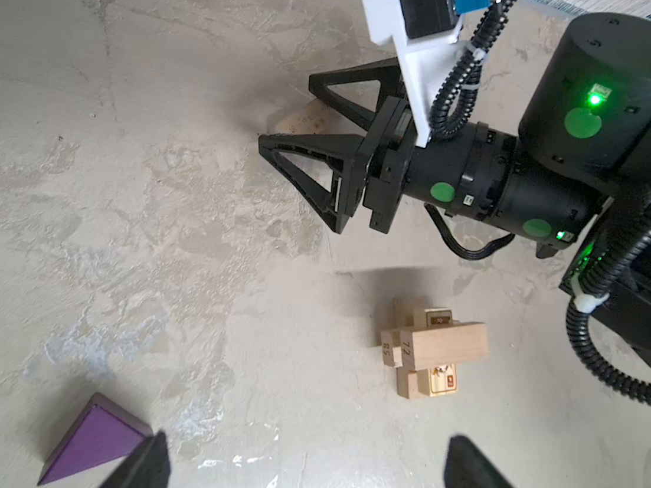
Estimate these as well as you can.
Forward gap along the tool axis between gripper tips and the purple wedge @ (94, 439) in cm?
around 8 centimetres
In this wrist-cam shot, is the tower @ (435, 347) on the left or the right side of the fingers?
right
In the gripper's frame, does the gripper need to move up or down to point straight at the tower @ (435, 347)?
down
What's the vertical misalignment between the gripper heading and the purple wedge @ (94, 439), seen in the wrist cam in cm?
12 centimetres down
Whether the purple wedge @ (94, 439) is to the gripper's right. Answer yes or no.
no
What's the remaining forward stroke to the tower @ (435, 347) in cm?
around 15 centimetres
